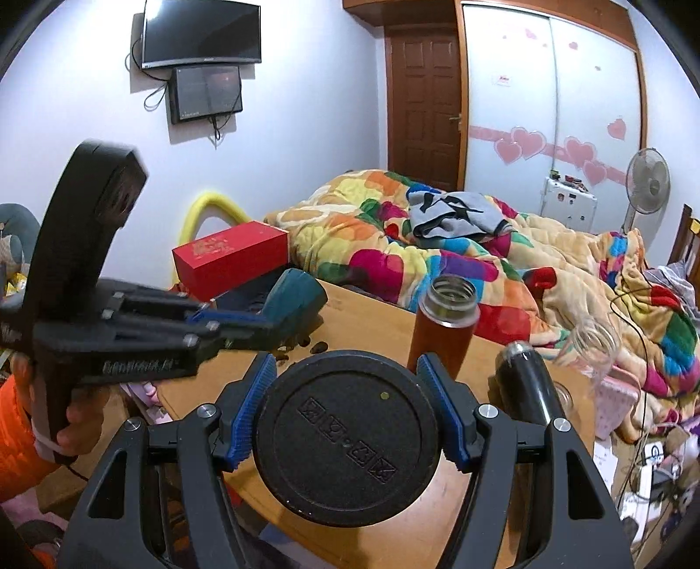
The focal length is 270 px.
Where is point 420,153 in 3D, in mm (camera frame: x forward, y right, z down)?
(2505, 802, -1437)

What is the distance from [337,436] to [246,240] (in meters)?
0.62

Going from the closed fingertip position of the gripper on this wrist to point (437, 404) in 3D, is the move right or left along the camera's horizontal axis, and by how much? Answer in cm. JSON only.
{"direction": "right", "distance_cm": 3.2}

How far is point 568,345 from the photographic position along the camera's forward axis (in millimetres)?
214

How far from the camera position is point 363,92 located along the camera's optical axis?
209.8cm

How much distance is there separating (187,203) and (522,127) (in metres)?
2.24

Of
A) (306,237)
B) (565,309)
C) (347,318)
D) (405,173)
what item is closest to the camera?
(347,318)

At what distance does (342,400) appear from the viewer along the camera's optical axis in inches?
3.31

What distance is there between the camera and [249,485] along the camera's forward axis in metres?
0.19

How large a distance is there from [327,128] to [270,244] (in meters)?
1.70

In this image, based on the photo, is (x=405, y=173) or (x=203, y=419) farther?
(x=405, y=173)

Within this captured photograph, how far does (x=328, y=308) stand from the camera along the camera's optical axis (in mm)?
415

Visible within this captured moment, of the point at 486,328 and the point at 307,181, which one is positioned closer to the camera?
the point at 486,328

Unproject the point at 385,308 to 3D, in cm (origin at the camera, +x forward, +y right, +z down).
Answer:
(41.3, 6.4, 2.7)

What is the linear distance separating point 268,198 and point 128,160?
5.469ft

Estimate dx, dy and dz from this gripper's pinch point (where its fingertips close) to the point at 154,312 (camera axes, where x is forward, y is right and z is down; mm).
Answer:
(21, -129, -22)

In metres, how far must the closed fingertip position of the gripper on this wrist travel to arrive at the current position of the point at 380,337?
0.24

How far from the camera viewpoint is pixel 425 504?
6.83 inches

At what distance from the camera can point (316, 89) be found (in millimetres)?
1601

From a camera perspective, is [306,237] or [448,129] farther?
[448,129]

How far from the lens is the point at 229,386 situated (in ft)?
0.29

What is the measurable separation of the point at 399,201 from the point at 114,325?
108.4 cm

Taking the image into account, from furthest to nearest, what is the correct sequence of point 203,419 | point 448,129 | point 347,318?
point 448,129
point 347,318
point 203,419

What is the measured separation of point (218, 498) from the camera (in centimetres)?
4.4

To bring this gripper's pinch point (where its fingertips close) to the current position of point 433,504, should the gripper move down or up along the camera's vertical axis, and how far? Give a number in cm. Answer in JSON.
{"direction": "down", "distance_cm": 15.1}

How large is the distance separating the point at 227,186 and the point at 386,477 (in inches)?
61.41

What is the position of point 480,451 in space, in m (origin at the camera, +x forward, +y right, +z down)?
(0.061, 0.040, 0.047)
